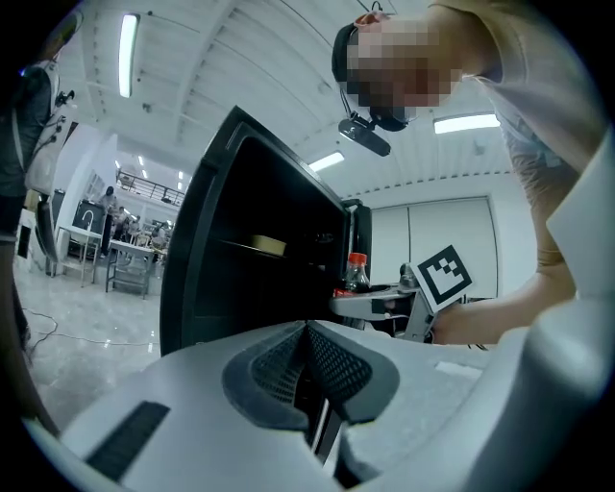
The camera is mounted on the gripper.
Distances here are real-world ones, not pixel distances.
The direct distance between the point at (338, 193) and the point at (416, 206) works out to 1.89 m.
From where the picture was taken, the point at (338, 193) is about 3.57 m away.
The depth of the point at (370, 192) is 3.30 m.
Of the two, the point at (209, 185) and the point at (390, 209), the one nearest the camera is the point at (209, 185).
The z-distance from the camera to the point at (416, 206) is 2.76 m.
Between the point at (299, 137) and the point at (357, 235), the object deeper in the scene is the point at (299, 137).
